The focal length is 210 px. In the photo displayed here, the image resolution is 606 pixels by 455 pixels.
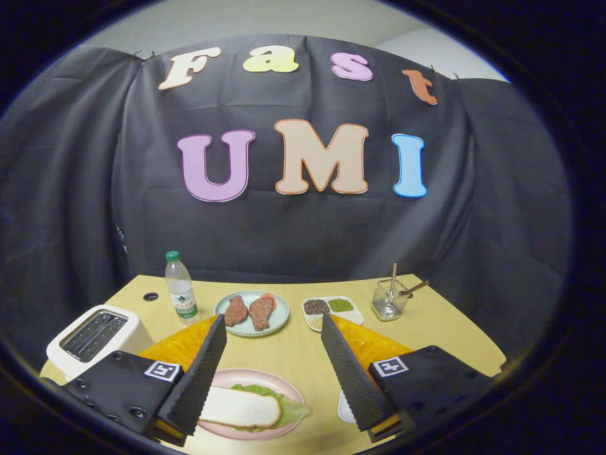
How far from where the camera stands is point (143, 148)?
64.0cm

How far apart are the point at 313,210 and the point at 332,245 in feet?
0.599

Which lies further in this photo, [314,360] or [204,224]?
[204,224]

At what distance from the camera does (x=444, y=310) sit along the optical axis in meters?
0.508

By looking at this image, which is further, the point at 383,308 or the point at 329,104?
the point at 329,104

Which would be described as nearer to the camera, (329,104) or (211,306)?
(211,306)

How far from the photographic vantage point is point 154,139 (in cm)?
64.4

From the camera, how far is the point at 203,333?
0.320 ft

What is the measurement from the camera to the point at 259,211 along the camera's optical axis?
2.595 ft

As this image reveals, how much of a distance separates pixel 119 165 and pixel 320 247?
3.280 ft

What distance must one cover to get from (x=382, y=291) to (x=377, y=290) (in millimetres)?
21

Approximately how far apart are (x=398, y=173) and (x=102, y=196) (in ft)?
4.165

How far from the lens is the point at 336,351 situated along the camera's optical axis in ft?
0.334

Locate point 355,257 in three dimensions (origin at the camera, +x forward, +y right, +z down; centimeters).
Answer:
(86.6, 22.9, 14.5)

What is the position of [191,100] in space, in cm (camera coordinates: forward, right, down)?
(62.8, -44.8, -63.9)

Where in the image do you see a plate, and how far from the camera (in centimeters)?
(271, 378), 27.3 centimeters

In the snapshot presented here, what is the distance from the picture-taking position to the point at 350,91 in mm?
695

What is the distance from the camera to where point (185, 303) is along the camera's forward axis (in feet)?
1.341
